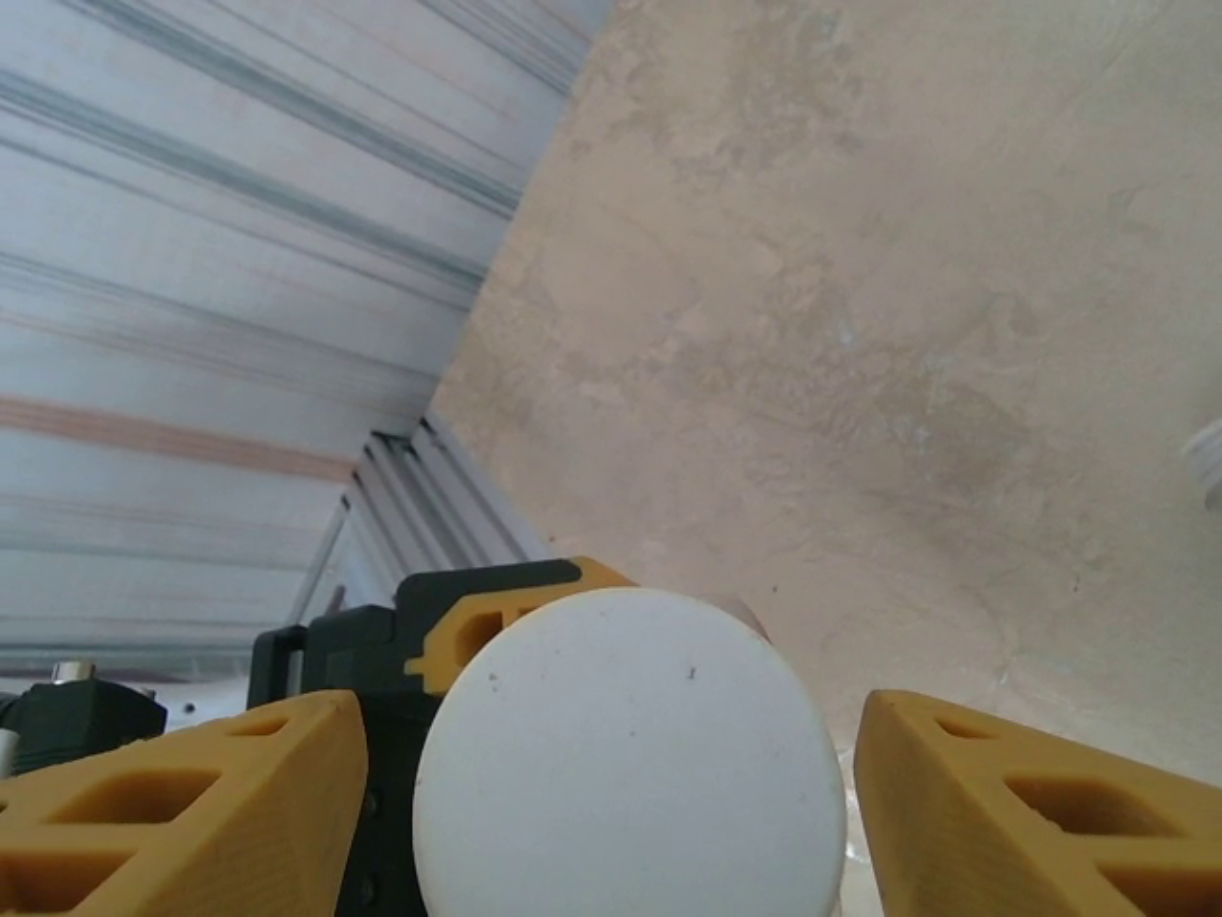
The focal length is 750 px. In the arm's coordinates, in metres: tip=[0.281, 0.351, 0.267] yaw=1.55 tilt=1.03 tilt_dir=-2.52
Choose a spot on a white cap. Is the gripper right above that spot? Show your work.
White cap: pixel (631, 753)
Going straight down, the gripper lands at: (612, 725)
Gap right in the image: about 0.013 m
Gap up in the image: about -0.002 m
Image right, in the arm's axes = (cos(yaw), sin(yaw)) = (cos(1.55), sin(1.55)) = (0.021, 1.000)
Image up, in the arm's axes = (-sin(yaw), cos(yaw)) = (-1.000, 0.021)
Move = gap right * image right + gap up * image up = 0.013 * (0.021, 1.000) + (-0.002) * (-1.000, 0.021) = (0.002, 0.013) m
New position = tip + move = (0.281, 0.351) + (0.002, 0.013) = (0.283, 0.364) m
Length of the move = sqrt(0.002^2 + 0.013^2) = 0.013 m
Lined up (within 0.02 m)? 0.013 < 0.02, so yes
